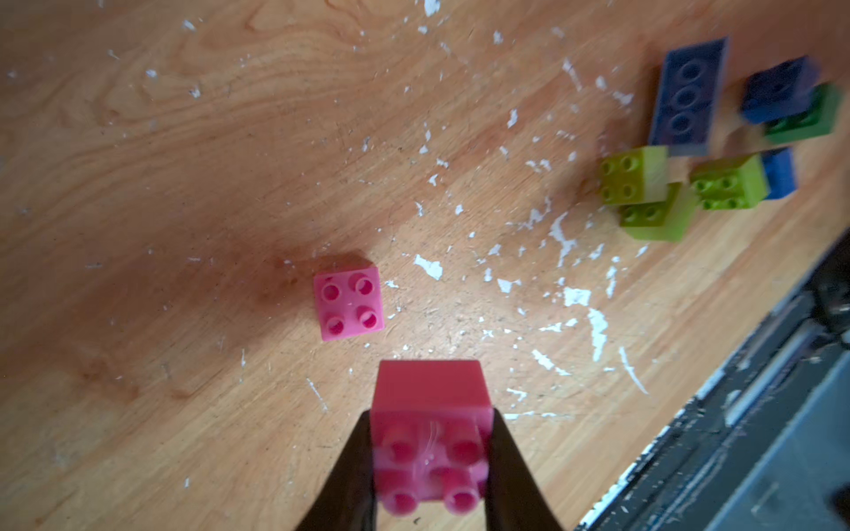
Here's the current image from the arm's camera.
Query: For a person facing the camera, which one is on their right, the small blue brick near (692, 74) or the pink brick near (349, 308)?
[1] the small blue brick [2] the pink brick
Result: [2]
Query: Rotate the picture 270 degrees clockwise. Does the pink brick near (349, 308) end up above or below the small blue brick near (692, 74)?
[1] below [2] above
Result: [1]
